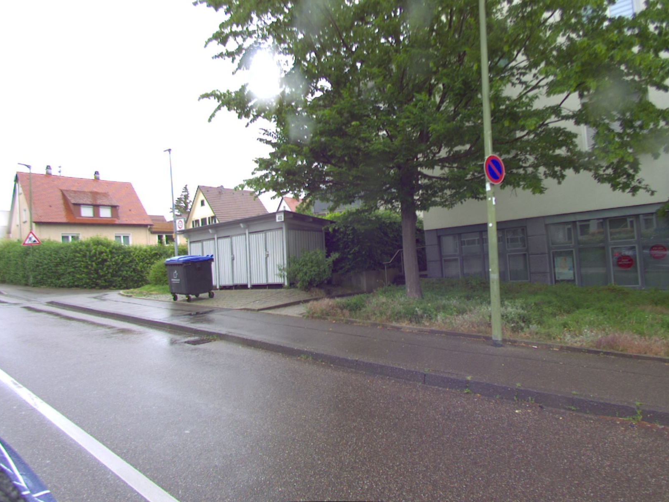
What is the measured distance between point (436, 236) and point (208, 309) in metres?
7.15

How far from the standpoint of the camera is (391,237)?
14643mm

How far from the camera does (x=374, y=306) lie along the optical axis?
8.22 meters

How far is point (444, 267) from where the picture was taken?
1314 centimetres

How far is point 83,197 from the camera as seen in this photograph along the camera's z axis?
41889 mm

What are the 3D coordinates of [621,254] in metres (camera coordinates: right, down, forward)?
(7.10, 0.09, 10.27)

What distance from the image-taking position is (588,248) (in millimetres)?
10858

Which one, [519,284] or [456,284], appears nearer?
[519,284]

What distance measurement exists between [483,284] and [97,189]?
45.0 meters

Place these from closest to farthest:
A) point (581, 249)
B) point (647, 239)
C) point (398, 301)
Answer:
point (398, 301), point (647, 239), point (581, 249)

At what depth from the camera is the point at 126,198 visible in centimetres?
4586

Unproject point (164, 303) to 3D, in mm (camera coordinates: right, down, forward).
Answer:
(-4959, 1496, 12212)

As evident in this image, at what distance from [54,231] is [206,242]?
31.3 metres

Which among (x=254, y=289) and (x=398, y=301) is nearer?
(x=398, y=301)

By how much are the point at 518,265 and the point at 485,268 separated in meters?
0.89

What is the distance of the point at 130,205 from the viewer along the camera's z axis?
149 feet

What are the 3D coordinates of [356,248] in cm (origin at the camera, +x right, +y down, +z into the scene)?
(70, -9, 1330)

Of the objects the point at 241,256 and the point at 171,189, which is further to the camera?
the point at 171,189

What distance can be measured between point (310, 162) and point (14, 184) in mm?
44432

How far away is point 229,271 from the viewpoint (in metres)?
14.3

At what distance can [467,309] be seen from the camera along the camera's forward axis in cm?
749

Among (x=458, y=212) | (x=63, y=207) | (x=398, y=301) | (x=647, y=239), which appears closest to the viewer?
(x=398, y=301)

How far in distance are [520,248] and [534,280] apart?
0.94 meters
